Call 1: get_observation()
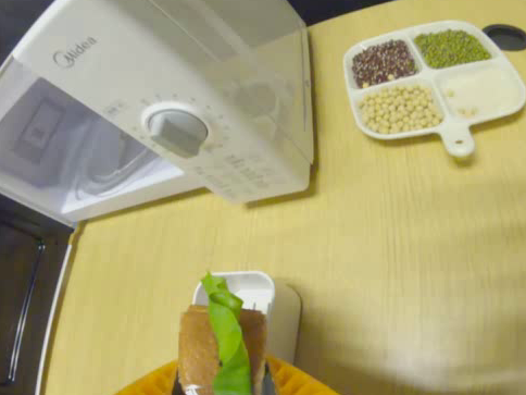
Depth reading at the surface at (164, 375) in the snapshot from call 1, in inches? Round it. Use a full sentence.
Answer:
Measured from the camera, the surface at (164, 375) in the snapshot from call 1 is 5 in away.
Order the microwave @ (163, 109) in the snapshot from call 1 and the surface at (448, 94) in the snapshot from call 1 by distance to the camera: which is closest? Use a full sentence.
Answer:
For the microwave @ (163, 109) in the snapshot from call 1 versus the surface at (448, 94) in the snapshot from call 1, closer to the camera is the microwave @ (163, 109) in the snapshot from call 1.
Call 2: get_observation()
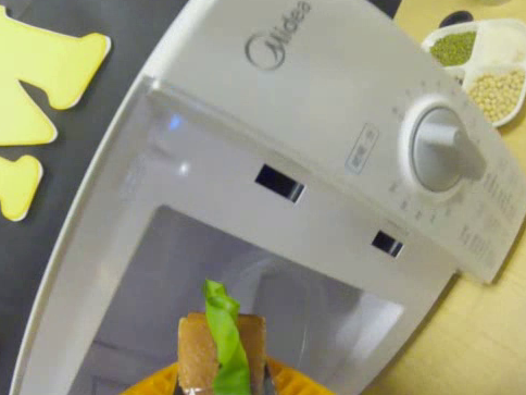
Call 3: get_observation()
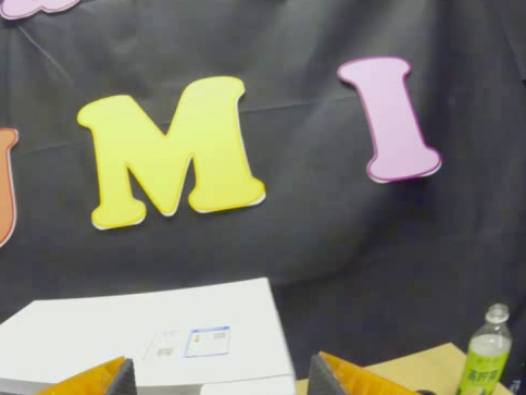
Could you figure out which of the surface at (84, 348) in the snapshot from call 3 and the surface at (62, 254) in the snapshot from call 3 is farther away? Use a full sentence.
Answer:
Given the surface at (84, 348) in the snapshot from call 3 and the surface at (62, 254) in the snapshot from call 3, the farther one from the lens is the surface at (62, 254) in the snapshot from call 3.
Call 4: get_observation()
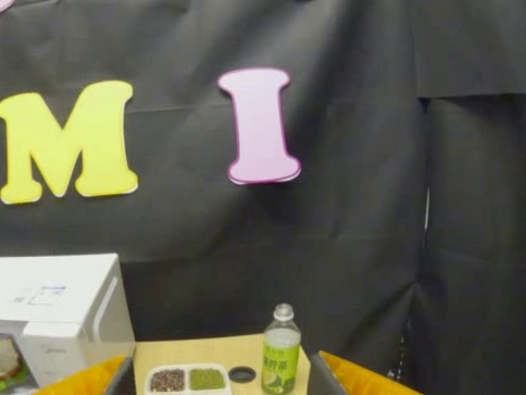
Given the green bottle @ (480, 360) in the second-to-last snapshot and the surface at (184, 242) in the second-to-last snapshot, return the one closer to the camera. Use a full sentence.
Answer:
Of the two, the green bottle @ (480, 360) in the second-to-last snapshot and the surface at (184, 242) in the second-to-last snapshot, the one nearest the camera is the green bottle @ (480, 360) in the second-to-last snapshot.
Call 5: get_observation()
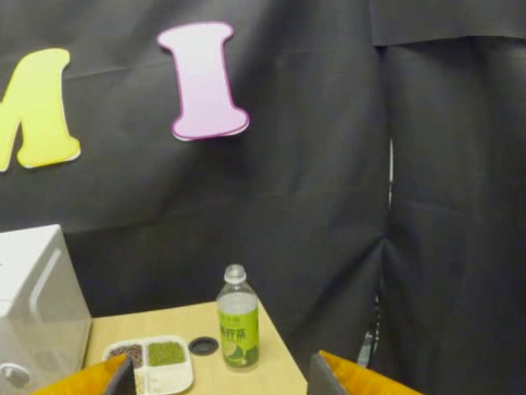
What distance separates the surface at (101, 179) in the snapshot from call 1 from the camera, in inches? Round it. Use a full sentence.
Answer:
The distance from the camera to the surface at (101, 179) in the snapshot from call 1 is 17 in.
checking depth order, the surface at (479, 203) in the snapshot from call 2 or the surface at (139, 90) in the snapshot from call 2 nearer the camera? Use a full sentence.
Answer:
From the camera's viewpoint, the closer of the surface at (479, 203) in the snapshot from call 2 and the surface at (139, 90) in the snapshot from call 2 is the surface at (139, 90) in the snapshot from call 2.
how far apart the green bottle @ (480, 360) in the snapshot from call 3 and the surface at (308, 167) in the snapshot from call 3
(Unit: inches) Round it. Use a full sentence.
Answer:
The segment joining the green bottle @ (480, 360) in the snapshot from call 3 and the surface at (308, 167) in the snapshot from call 3 has a length of 20 in.
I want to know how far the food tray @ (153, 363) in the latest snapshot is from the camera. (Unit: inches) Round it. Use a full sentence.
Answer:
Seen from the camera, the food tray @ (153, 363) in the latest snapshot lies at a depth of 21 in.
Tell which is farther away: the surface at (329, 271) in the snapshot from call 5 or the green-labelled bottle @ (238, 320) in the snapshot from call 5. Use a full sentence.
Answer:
Of the pair the surface at (329, 271) in the snapshot from call 5 and the green-labelled bottle @ (238, 320) in the snapshot from call 5, the one farther out is the surface at (329, 271) in the snapshot from call 5.
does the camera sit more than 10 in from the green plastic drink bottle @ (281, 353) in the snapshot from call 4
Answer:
Yes.
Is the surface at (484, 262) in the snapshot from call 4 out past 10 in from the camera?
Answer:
Yes.
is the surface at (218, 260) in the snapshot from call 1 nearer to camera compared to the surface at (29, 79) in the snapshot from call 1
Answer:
No.
